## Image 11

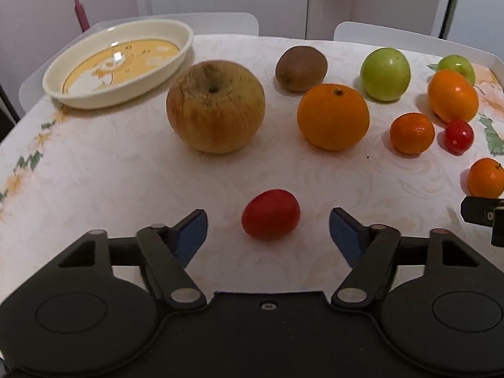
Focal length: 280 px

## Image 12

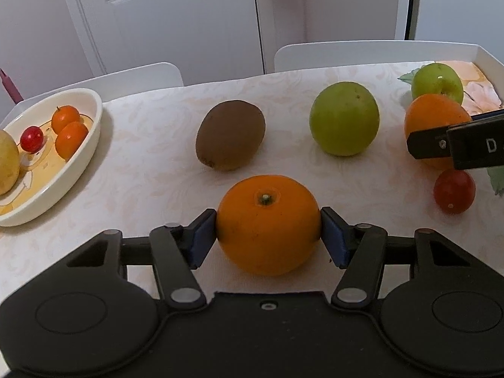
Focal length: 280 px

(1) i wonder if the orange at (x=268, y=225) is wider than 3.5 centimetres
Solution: yes
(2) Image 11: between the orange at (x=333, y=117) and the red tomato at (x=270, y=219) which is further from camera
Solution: the orange
